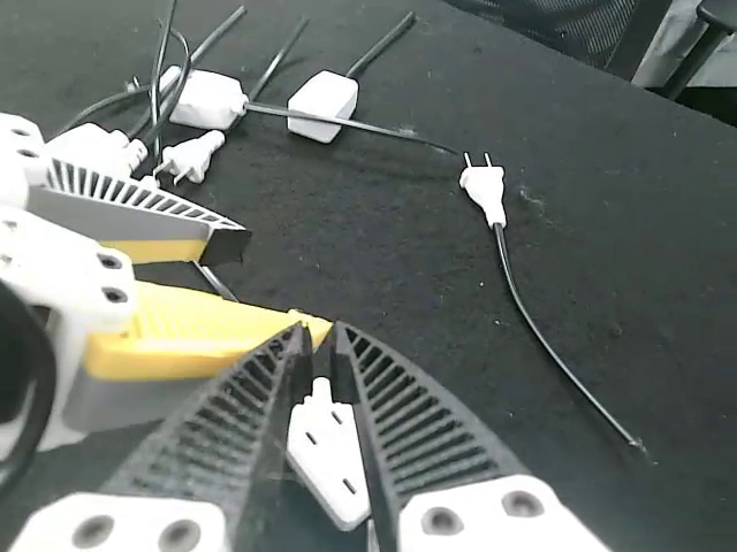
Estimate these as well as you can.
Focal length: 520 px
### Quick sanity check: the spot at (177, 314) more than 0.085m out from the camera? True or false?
true

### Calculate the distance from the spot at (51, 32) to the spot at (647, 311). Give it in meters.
roughly 0.438m

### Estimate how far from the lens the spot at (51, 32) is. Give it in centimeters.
roughly 38.5cm

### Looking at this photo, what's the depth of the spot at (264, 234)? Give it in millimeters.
roughly 276mm

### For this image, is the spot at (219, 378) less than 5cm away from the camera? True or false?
false

